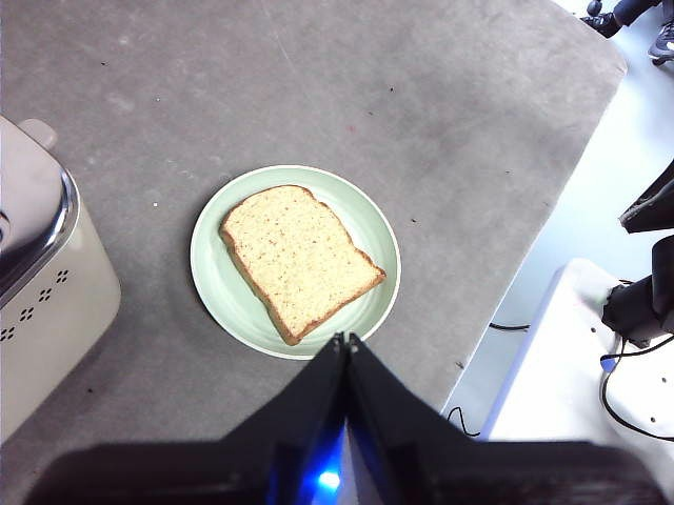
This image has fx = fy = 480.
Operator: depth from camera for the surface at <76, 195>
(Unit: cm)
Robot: ~27.0 cm
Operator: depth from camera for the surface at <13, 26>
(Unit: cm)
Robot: ~50.1 cm
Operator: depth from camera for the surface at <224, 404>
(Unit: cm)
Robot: ~40.4 cm
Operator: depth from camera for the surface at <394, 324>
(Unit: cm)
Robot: ~47.2 cm
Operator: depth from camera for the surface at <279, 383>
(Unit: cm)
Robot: ~42.2 cm
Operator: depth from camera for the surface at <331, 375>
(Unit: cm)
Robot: ~10.3 cm
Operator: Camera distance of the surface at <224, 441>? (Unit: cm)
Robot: ~7.6 cm
